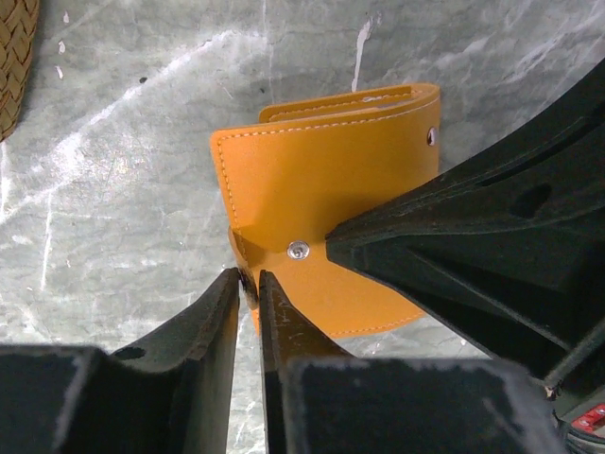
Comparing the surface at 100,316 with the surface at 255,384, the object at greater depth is the surface at 255,384.
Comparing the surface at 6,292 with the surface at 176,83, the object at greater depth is the surface at 6,292.
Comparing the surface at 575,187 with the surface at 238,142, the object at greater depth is the surface at 238,142.
